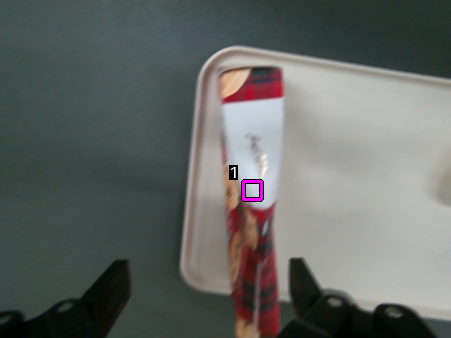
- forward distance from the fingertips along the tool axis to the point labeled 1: 4.0 centimeters
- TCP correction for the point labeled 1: right: 3.1 centimeters, then up: 3.3 centimeters
